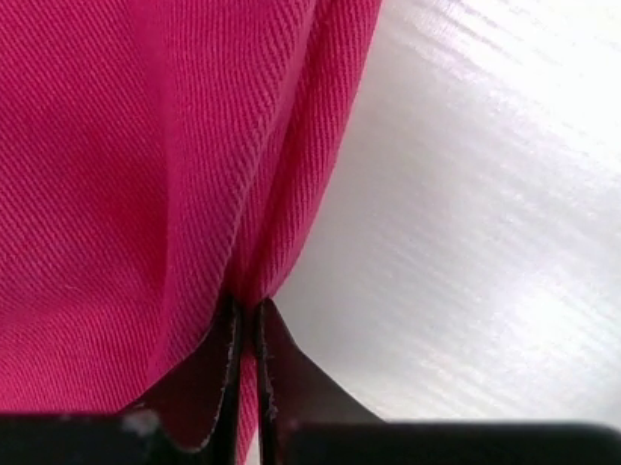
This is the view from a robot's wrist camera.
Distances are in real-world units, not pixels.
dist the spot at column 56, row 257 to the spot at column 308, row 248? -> The estimated distance from the spot at column 308, row 248 to the spot at column 56, row 257 is 0.061 m.
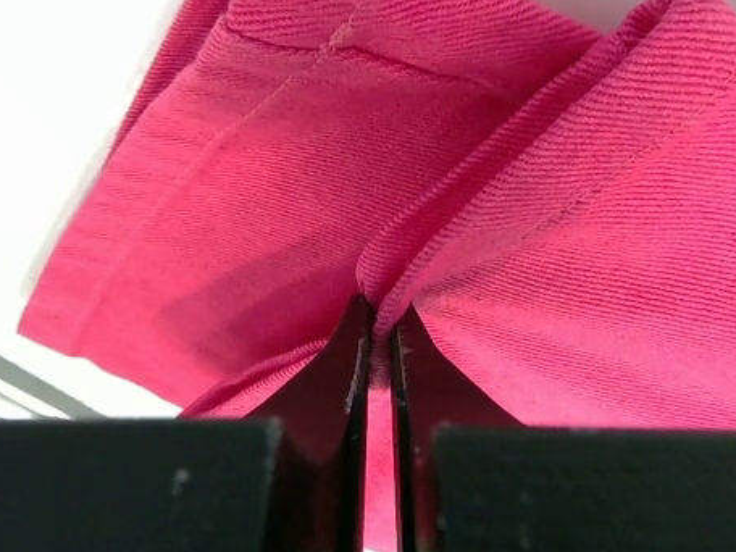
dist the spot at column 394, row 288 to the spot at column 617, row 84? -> The estimated distance from the spot at column 617, row 84 to the spot at column 394, row 288 is 0.062 m.
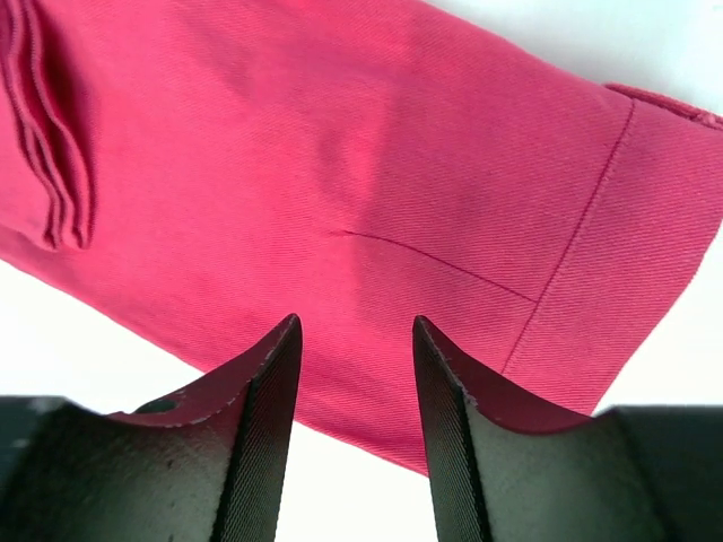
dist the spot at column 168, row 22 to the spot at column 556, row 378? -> The estimated distance from the spot at column 556, row 378 to the spot at column 168, row 22 is 0.242 m.
